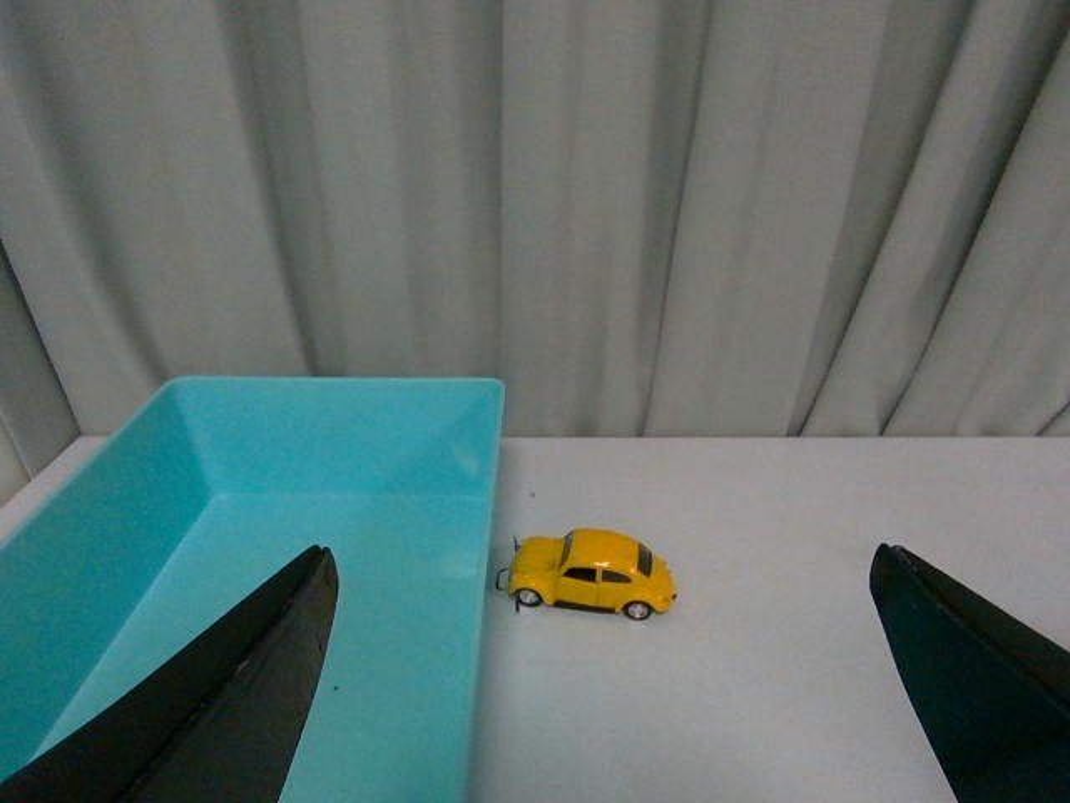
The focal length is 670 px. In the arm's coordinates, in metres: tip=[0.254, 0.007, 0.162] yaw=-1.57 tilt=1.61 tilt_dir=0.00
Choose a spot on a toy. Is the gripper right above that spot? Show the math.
Toy: at (594, 574)
Going straight down, the gripper lands: below the picture
Gap right in the picture ≈ 0.035 m
Gap up in the picture ≈ 0.245 m
Picture right, in the arm's axes = (cos(yaw), sin(yaw)) = (cos(-1.57), sin(-1.57)) = (0.001, -1.000)
Picture up, in the arm's axes = (-sin(yaw), cos(yaw)) = (1.000, 0.001)
Move = gap right × picture right + gap up × picture up = 0.035 × (0.001, -1.000) + 0.245 × (1.000, 0.001) = (0.245, -0.035) m
Goal = tip + move = (0.254, 0.007) + (0.245, -0.035) = (0.499, -0.028) m
Length of the move = √(0.245² + (-0.035)²) = 0.247 m
Lined up (within 0.02 m)? 0.247 ≥ 0.02, so no
